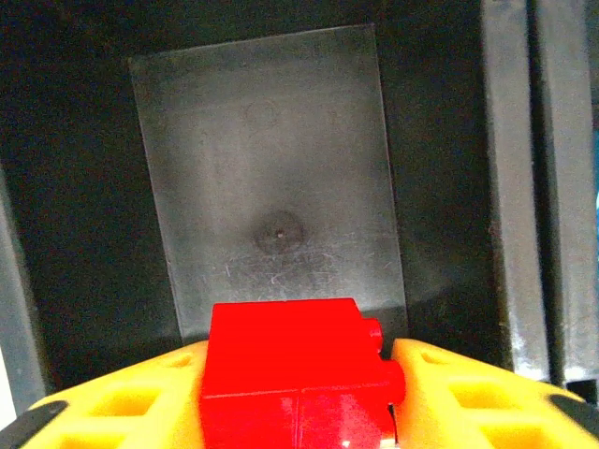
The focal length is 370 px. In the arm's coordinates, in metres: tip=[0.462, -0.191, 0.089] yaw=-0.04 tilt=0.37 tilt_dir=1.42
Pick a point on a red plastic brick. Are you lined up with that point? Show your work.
Red plastic brick: at (289, 365)
Spot straight below the gripper: (306, 360)
Offset right in the picture ≈ -0.004 m
Offset up in the picture ≈ 0.006 m
Picture right, in the arm's axes = (cos(yaw), sin(yaw)) = (cos(-0.04), sin(-0.04)) = (0.999, -0.040)
Picture up, in the arm's axes = (-sin(yaw), cos(yaw)) = (0.040, 0.999)
Move = offset right × picture right + offset up × picture up = -0.004 × (0.999, -0.040) + 0.006 × (0.040, 0.999) = (-0.004, 0.006) m
Goal = tip + move = (0.462, -0.191) + (-0.004, 0.006) = (0.458, -0.185) m
Distance to move = √((-0.004)² + 0.006²) = 0.007 m
Lined up (within 0.02 m)? 0.007 < 0.02, so yes
